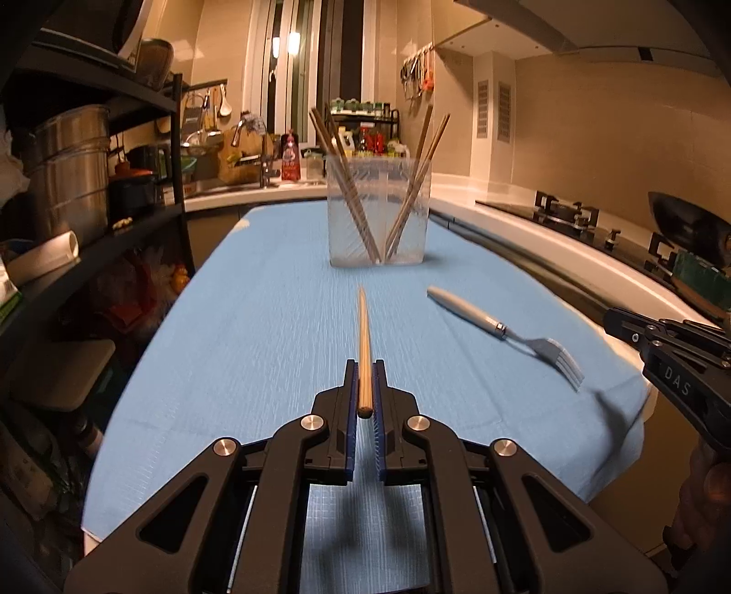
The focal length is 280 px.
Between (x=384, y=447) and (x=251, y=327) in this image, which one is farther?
(x=251, y=327)

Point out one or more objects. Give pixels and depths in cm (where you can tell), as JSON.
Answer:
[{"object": "clear holder", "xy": [378, 213]}, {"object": "fork", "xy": [503, 329], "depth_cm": 24.2}, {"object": "wooden chopstick", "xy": [363, 329]}, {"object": "blue cloth", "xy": [256, 329], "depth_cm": 25.3}]

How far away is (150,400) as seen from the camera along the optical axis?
0.512ft

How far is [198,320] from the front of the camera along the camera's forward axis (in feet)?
0.85

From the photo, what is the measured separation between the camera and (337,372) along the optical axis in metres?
0.21

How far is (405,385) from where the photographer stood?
0.20 meters

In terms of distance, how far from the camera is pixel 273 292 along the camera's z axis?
32.3cm

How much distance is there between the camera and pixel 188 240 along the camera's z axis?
88.3 cm

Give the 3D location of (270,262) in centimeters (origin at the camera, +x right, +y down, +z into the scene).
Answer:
(-14.6, -5.4, 41.0)

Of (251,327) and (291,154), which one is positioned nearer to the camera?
(251,327)

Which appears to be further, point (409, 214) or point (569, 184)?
point (569, 184)

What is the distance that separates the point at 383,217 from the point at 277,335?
8.88 inches

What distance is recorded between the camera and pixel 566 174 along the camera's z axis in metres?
0.81

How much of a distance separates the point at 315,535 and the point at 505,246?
580 mm

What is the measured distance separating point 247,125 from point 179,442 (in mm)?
1337

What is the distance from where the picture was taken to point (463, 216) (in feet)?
2.10

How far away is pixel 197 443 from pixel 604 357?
0.36 metres

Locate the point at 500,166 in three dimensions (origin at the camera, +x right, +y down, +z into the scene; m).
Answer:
(0.612, -0.597, 1.078)
